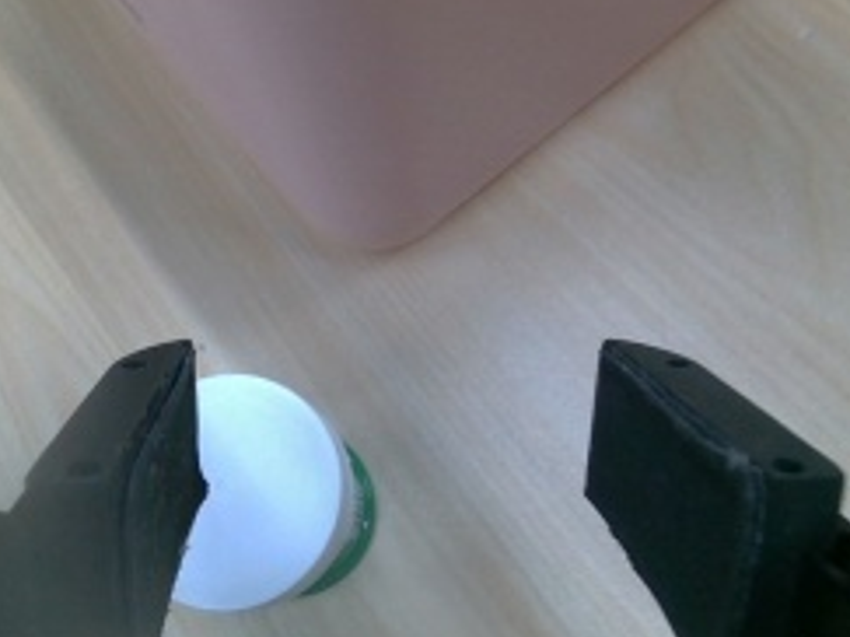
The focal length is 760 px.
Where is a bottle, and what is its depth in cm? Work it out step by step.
Pixel: (264, 491)
Edge pixels: (268, 604), (293, 389)
Size in the image = √((293 − 268)² + (604 − 389)²) = 216 px
Actual size ≈ 3.6 cm
Distance = focal length × actual size ÷ size in the image = 760 × 3.6 ÷ 216 = 12.7 cm
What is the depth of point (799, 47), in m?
0.192
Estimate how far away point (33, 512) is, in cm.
6.9
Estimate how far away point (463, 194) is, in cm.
18.8
